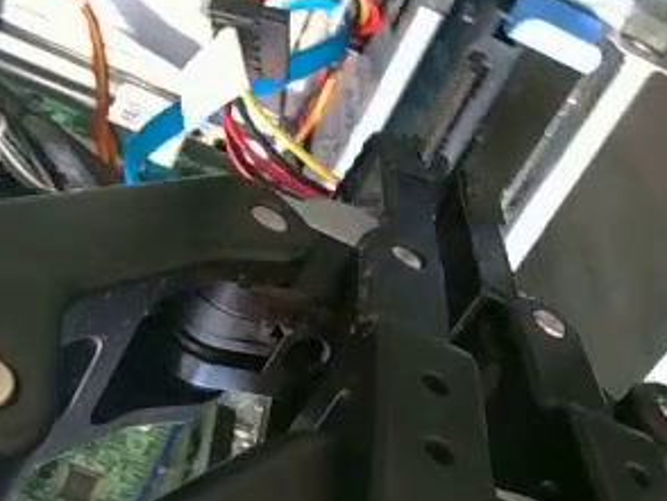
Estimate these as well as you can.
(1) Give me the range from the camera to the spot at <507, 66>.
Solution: 6.7 inches or so.
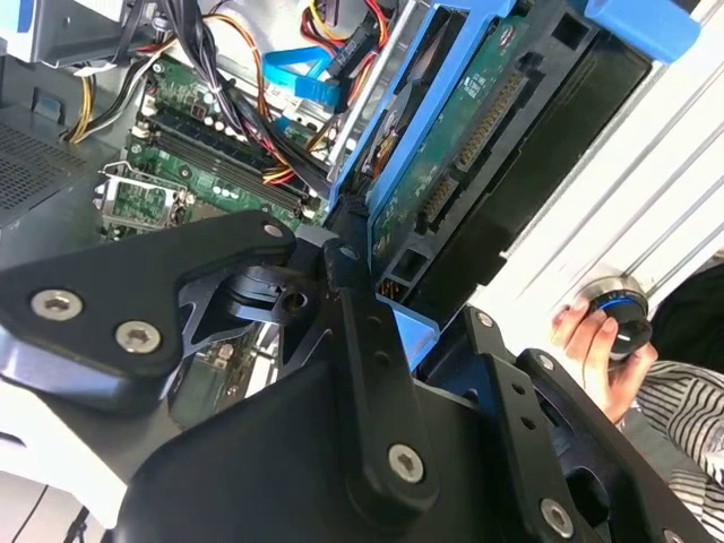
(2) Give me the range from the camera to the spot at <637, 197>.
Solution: 16.3 inches or so.
